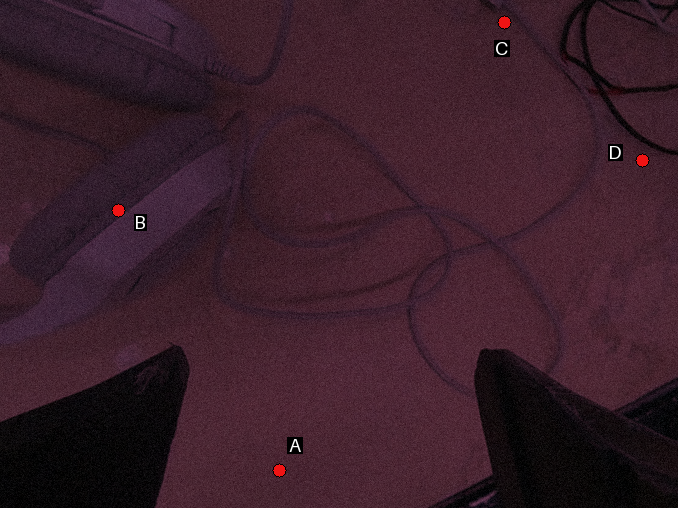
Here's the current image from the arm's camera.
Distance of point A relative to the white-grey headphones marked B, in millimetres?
212 mm
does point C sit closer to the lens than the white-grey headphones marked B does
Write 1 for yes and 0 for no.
0
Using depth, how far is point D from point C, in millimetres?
182 mm
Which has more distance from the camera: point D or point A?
point D
